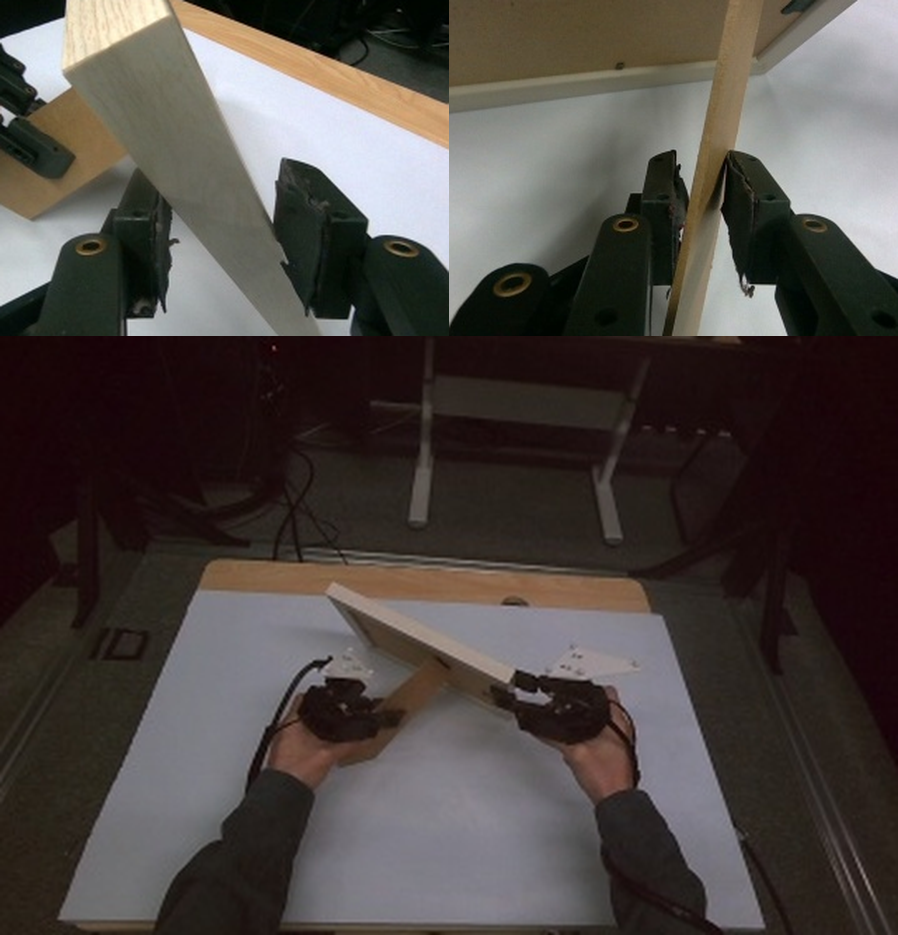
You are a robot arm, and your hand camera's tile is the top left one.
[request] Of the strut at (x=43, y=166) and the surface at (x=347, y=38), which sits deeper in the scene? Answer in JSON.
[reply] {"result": "surface at (x=347, y=38)"}
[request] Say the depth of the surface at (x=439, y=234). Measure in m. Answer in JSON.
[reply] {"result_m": 0.264}
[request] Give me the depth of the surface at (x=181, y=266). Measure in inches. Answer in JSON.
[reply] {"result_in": 9.3}
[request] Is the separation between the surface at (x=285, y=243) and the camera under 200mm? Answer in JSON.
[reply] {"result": true}
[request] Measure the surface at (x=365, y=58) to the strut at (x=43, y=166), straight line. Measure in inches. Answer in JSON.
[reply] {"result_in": 66.2}
